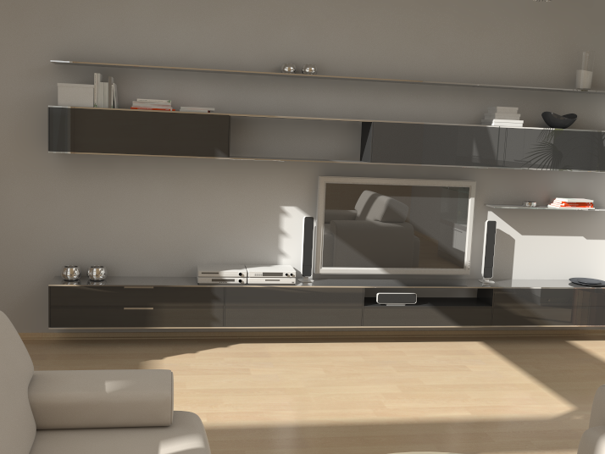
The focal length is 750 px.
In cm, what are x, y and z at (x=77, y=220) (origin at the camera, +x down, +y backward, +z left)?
(-5, -536, 160)

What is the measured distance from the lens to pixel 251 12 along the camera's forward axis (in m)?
5.38

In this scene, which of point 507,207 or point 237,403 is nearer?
point 237,403

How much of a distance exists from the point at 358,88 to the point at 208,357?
2.23 m

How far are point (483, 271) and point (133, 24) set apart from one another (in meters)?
3.17

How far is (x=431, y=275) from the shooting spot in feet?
19.3

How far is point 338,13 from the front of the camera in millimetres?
5480

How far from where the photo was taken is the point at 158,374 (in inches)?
118

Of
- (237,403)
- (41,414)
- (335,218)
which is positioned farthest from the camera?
(335,218)

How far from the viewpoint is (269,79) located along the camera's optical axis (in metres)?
5.46

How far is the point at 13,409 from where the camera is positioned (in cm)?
249

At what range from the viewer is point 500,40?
18.7 ft

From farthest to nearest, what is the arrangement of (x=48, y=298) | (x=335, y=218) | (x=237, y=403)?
(x=335, y=218)
(x=48, y=298)
(x=237, y=403)

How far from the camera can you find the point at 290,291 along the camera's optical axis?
5385 millimetres

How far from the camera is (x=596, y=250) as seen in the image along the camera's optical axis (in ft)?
20.0

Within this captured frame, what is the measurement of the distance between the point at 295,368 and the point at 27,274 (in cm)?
204

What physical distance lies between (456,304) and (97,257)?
2676 millimetres

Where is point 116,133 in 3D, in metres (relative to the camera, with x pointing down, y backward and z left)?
(-0.63, -5.04, 1.25)

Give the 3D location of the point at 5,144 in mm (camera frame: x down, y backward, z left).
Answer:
(-572, -5213, 2057)

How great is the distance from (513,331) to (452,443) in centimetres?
238

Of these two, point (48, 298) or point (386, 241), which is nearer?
point (48, 298)

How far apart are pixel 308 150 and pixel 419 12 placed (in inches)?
51.8

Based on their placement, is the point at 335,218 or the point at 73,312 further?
the point at 335,218
